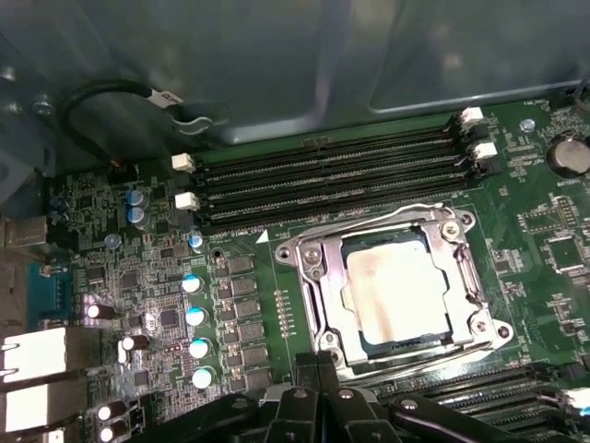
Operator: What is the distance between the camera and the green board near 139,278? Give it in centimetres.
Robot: 17.5 centimetres.
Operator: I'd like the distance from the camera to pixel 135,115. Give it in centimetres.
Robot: 15.9 centimetres.
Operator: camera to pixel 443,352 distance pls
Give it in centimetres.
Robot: 16.4 centimetres.
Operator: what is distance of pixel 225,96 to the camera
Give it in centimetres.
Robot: 16.3 centimetres.
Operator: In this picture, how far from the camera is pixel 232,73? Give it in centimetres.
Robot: 15.0 centimetres.
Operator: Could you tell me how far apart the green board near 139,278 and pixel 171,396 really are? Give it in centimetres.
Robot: 5.6 centimetres.
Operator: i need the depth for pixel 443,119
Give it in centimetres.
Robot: 20.1 centimetres.
